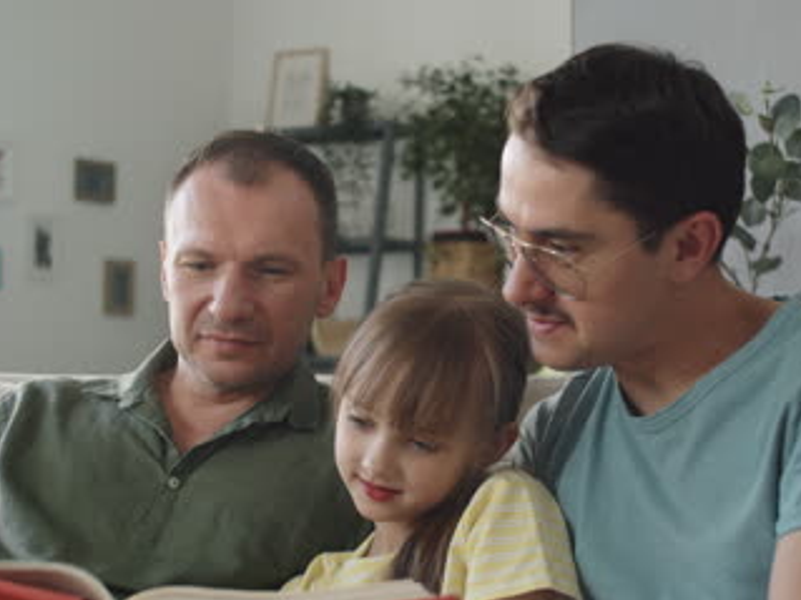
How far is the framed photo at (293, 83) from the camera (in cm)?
606.2
